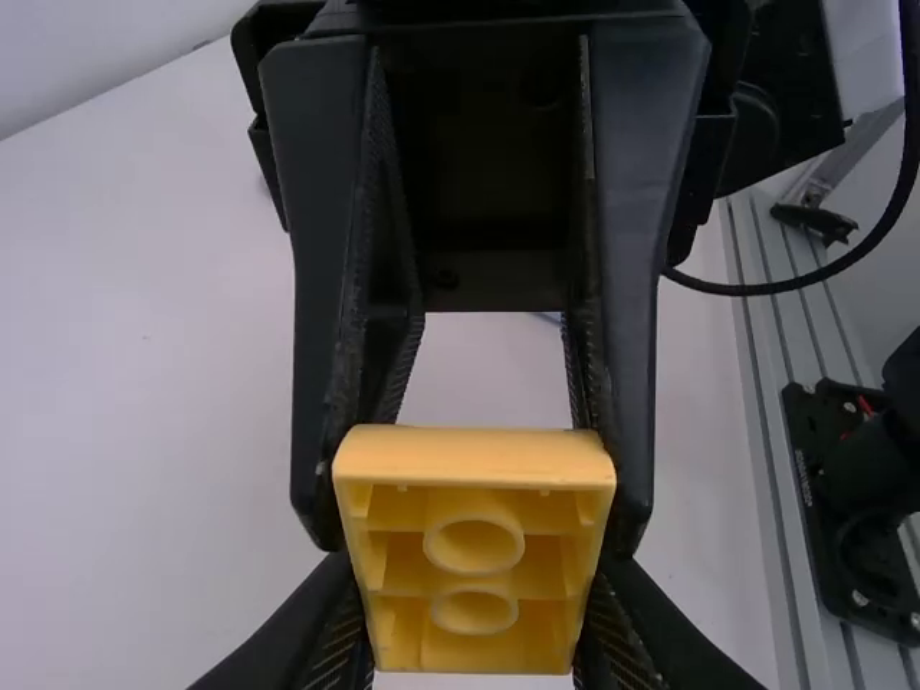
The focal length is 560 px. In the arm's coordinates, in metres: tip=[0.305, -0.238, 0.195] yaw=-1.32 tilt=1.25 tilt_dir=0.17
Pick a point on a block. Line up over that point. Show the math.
Block: at (475, 552)
Where the gripper would land: (475, 554)
Offset right in the image ≈ -0.004 m
Offset up in the image ≈ -0.008 m
Image right, in the arm's axes = (cos(yaw), sin(yaw)) = (cos(-1.32), sin(-1.32)) = (0.248, -0.969)
Image up, in the arm's axes = (-sin(yaw), cos(yaw)) = (0.969, 0.248)
Move = offset right × image right + offset up × image up = -0.004 × (0.248, -0.969) + (-0.008) × (0.969, 0.248) = (-0.009, 0.002) m
Target = tip + move = (0.305, -0.238) + (-0.009, 0.002) = (0.296, -0.236) m
Distance to move = √((-0.009)² + 0.002²) = 0.009 m
Lined up before the move (within 0.02 m)? 0.009 < 0.02, so yes
